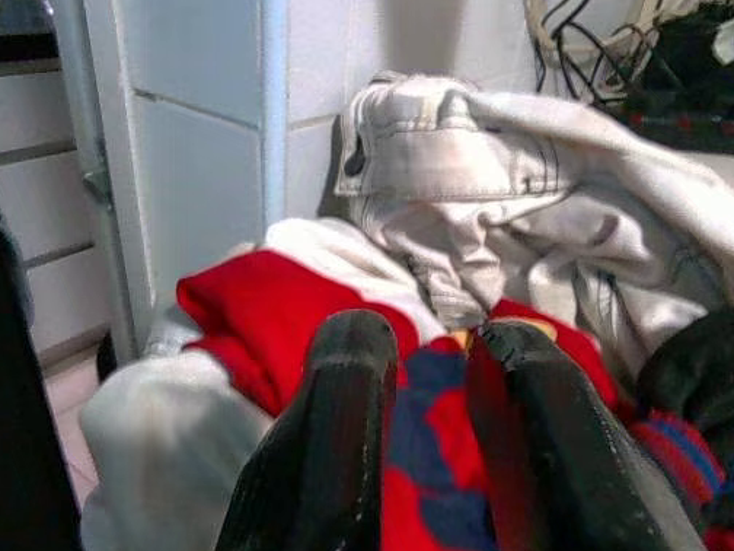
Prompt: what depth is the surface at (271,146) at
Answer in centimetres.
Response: Around 36.3 centimetres.

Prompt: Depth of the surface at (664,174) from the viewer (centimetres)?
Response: It's 27.3 centimetres away.

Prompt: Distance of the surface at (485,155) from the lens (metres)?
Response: Close to 0.307 metres.

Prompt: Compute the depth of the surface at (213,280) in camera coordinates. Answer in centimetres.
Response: About 24.5 centimetres from the camera.

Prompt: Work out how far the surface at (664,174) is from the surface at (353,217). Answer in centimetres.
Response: It comes to 18.1 centimetres.

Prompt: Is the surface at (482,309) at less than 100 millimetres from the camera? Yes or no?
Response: no

